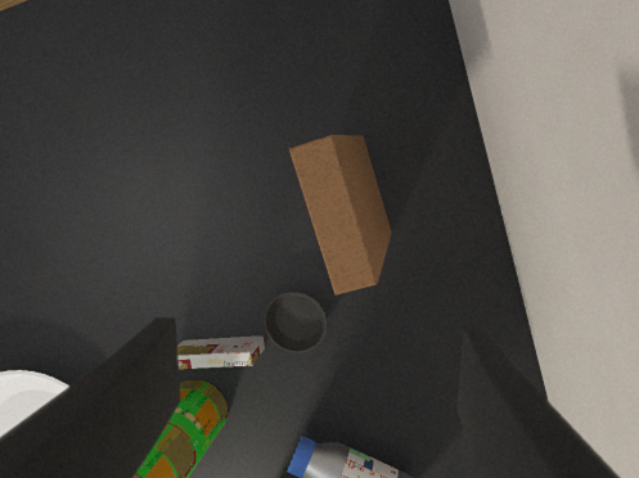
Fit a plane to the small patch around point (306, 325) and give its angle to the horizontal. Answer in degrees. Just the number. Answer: 0
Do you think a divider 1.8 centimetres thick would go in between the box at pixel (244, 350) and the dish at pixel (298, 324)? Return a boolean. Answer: False
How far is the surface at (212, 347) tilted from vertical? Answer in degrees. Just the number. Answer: 1
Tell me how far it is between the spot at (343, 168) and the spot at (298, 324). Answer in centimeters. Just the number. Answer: 20.3
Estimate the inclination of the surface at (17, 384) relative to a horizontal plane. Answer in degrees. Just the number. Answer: 27
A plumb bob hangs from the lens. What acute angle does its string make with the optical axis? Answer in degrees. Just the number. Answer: 15
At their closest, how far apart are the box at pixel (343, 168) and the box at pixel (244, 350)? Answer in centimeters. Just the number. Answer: 11.8
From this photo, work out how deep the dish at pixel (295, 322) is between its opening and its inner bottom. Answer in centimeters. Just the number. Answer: 1.0
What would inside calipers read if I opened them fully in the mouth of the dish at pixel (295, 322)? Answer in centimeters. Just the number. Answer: 4.8
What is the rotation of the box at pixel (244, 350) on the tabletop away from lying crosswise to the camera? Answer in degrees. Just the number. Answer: 7
